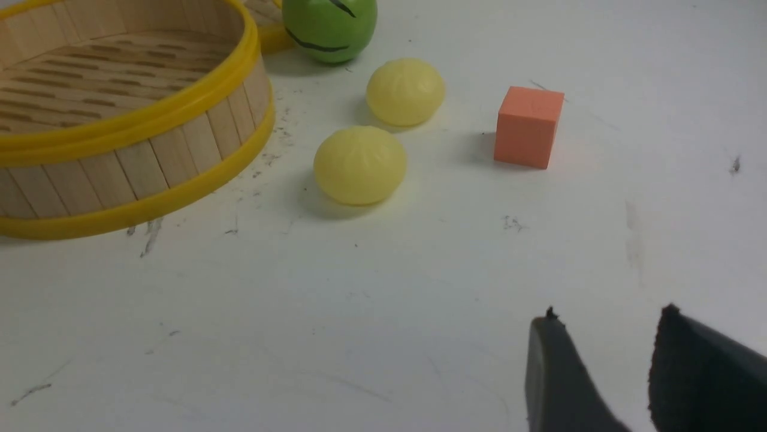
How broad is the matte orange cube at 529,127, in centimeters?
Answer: roughly 3.5 cm
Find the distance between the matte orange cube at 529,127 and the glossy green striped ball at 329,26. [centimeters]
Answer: Close to 17.9 cm.
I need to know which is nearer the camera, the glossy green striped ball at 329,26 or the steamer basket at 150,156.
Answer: The closer one is the steamer basket.
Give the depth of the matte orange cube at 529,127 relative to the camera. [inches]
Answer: The depth is 12.8 in.
